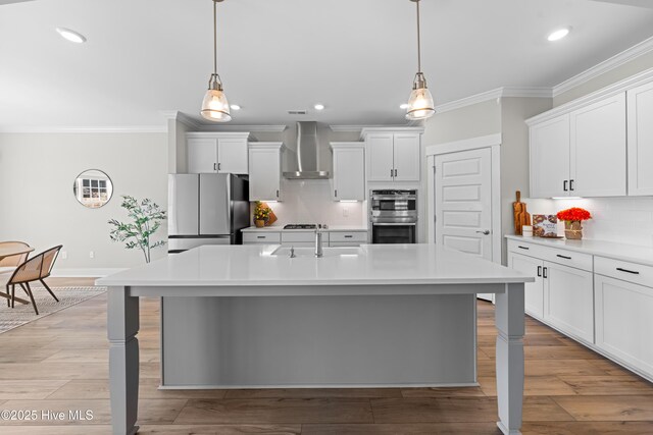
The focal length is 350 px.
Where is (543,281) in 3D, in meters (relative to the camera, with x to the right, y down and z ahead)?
(2.12, 0.63, 3.46)

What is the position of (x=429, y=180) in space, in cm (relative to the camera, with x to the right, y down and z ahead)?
(143, -51, 495)

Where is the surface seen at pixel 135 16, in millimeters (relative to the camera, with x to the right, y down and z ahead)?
(-1387, -1457, 2564)

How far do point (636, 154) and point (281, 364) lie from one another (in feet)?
10.4

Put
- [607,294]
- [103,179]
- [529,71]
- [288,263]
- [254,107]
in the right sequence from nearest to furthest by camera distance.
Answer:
[288,263], [607,294], [529,71], [254,107], [103,179]

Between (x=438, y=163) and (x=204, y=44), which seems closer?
(x=204, y=44)

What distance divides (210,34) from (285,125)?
2.94m

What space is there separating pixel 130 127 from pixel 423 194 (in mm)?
4956

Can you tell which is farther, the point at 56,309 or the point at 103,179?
the point at 103,179

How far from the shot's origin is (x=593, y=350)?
2.91 m

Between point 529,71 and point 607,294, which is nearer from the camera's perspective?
point 607,294

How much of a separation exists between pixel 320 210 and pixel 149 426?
4.21 metres

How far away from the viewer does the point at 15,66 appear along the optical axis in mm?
3463

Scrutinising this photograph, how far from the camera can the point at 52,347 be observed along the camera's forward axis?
308 cm

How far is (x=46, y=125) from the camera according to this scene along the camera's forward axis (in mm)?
5934

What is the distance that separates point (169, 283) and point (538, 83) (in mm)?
4257

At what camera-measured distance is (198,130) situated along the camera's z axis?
18.8 ft

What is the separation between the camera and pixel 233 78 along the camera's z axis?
3783 mm

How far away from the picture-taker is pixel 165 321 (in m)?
2.34

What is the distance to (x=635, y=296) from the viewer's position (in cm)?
244

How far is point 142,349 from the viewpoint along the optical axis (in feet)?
9.88

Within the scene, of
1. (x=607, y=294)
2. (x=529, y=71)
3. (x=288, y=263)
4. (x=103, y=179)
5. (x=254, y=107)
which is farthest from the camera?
(x=103, y=179)

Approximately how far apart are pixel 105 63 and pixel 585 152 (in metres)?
4.61
